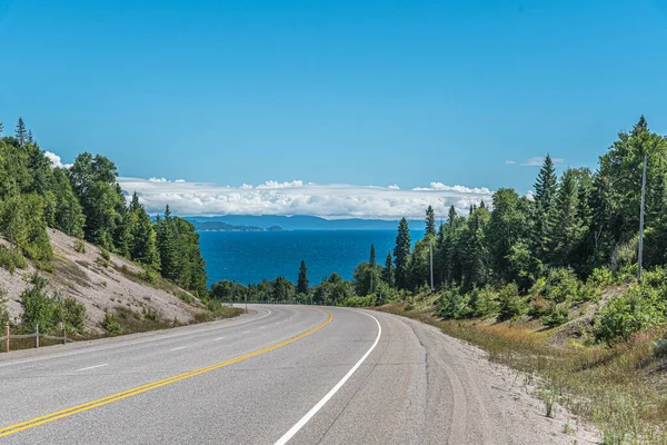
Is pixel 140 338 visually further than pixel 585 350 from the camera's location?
Yes

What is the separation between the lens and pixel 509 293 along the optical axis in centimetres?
4012

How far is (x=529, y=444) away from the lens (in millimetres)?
7750

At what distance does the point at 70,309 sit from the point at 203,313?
898 inches

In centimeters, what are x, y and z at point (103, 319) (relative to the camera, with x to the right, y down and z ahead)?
(-1263, 535, 3056)

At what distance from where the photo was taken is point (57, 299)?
27047 mm

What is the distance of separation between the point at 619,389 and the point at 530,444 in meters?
6.66

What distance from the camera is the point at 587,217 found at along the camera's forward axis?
63000 millimetres

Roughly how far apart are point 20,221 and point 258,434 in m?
30.5

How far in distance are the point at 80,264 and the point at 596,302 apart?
114 ft

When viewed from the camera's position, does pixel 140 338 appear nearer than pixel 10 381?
No

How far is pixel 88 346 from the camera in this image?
21.4m

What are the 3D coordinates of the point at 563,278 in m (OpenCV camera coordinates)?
(16.47, 4.03, 39.84)

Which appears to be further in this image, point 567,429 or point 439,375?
point 439,375

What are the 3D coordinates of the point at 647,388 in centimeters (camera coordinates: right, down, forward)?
(728, 385, 1287)

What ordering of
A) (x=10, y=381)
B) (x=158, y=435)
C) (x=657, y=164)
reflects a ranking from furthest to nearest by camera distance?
(x=657, y=164) > (x=10, y=381) > (x=158, y=435)

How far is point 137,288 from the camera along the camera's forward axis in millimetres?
43062

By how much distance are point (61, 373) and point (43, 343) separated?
36.3 feet

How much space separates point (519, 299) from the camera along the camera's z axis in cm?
3856

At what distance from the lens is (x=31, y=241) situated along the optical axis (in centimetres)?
3547

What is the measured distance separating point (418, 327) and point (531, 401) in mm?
24317

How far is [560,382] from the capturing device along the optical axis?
14.1m

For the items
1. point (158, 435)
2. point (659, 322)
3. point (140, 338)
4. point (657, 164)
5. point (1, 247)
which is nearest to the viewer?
point (158, 435)
